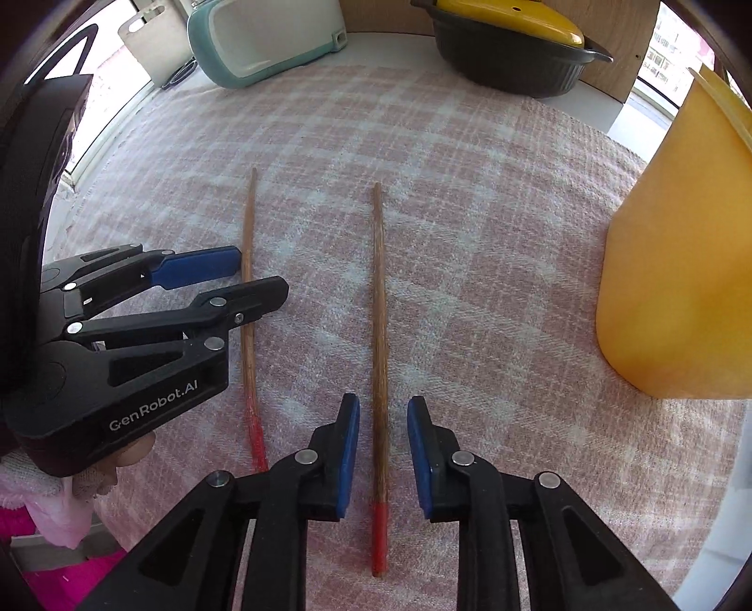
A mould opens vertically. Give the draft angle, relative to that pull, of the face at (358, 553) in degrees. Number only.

90

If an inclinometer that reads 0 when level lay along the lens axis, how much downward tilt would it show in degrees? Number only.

71

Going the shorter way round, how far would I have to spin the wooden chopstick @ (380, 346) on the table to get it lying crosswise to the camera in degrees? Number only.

90

